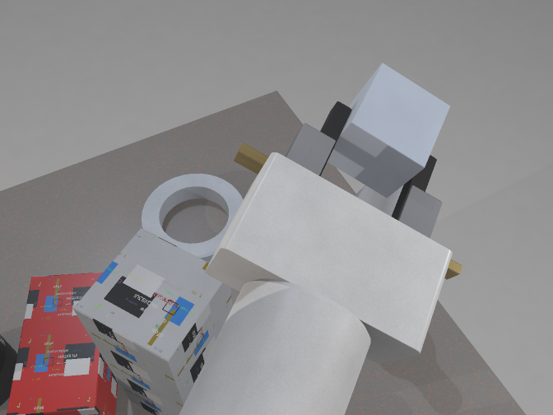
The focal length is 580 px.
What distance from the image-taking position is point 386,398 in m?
0.555

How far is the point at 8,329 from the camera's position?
59.0 centimetres

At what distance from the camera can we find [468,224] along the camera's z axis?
1766 mm

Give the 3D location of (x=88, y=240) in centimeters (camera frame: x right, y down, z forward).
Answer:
(-20.6, 3.7, 65.0)

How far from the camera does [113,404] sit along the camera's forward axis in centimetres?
53.9

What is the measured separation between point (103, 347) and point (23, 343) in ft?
0.376

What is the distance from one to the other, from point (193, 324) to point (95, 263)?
290 millimetres

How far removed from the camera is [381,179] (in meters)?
0.331

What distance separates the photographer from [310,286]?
262mm

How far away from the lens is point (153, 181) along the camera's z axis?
69.9cm

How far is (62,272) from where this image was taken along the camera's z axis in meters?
0.628

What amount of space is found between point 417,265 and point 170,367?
0.600 ft

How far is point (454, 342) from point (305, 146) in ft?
1.216

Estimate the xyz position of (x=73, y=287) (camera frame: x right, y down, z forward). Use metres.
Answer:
(-0.183, 0.072, 0.536)

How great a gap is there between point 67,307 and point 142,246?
6.12 inches

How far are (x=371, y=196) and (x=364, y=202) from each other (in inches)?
7.31

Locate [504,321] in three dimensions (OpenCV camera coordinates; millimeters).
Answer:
(635, 317, 1582)

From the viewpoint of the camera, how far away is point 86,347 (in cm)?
50.4
